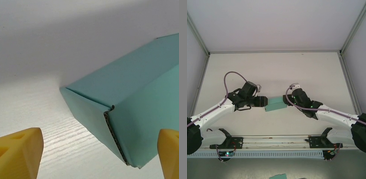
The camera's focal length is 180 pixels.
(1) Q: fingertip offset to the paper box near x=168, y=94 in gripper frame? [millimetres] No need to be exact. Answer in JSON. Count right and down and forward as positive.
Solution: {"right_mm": 41, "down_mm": -11, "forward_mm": 25}
